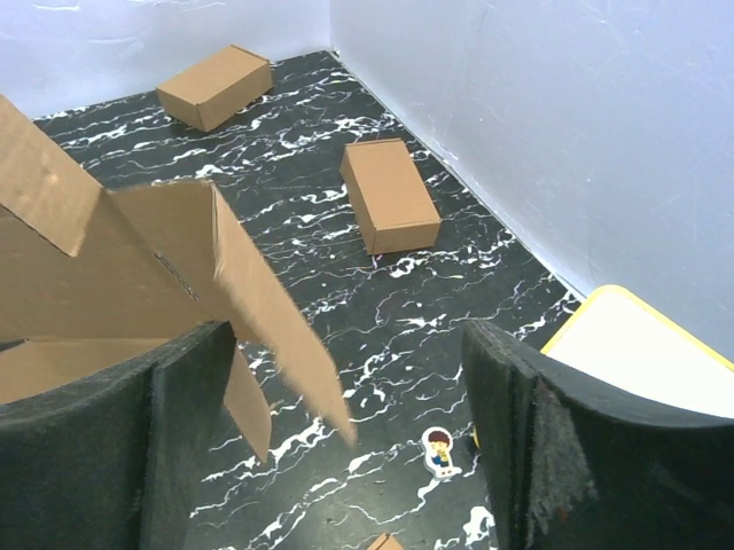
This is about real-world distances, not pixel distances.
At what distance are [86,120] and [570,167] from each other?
77.0cm

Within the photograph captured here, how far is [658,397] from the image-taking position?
0.406 metres

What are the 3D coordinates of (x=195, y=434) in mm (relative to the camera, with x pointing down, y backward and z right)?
(39, -113, -43)

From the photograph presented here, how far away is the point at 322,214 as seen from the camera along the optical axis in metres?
0.664

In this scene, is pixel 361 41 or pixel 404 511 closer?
pixel 404 511

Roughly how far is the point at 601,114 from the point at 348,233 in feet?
1.140

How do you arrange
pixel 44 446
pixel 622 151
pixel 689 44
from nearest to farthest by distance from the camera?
pixel 44 446 < pixel 689 44 < pixel 622 151

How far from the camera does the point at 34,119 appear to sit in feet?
2.464

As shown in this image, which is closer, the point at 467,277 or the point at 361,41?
the point at 467,277

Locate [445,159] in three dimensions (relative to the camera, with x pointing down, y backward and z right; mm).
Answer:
(-201, -760, 131)

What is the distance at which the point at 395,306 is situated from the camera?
1.894 feet

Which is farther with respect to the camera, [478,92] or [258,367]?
[478,92]

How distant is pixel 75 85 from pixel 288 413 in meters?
0.702

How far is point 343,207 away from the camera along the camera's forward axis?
67.5 cm

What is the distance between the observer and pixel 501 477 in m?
0.106

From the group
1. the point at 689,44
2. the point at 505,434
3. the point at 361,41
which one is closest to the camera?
the point at 505,434

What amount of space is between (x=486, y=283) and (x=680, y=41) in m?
0.326

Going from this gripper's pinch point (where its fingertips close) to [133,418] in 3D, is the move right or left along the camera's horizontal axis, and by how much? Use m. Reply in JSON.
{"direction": "left", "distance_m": 0.035}

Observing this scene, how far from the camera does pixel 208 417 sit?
12.3 centimetres

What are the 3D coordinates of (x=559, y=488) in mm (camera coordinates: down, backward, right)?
(35, -76, 32)

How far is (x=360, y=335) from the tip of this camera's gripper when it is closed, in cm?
40.3

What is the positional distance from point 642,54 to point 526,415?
0.507m

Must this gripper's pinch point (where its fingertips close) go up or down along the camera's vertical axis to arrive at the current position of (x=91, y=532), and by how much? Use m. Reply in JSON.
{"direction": "down", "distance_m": 0.025}

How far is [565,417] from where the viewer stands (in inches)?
2.87

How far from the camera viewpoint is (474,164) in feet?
2.362

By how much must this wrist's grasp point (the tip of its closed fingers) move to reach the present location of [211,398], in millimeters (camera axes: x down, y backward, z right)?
(16, 24, -35)
